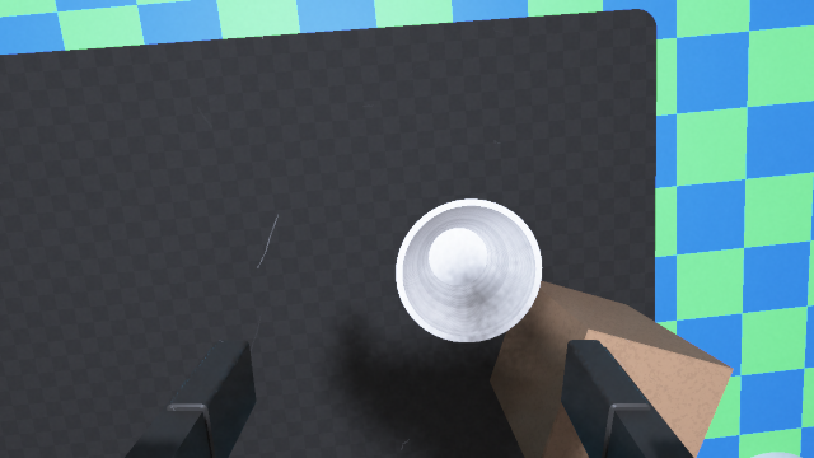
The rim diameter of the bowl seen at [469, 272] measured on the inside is 7.5 cm.
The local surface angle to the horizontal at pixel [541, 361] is 90 degrees.
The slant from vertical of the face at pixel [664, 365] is 90 degrees.
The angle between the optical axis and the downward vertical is 9 degrees.
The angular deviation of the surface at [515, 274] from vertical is 25 degrees.
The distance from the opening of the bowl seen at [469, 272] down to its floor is 3.9 cm.
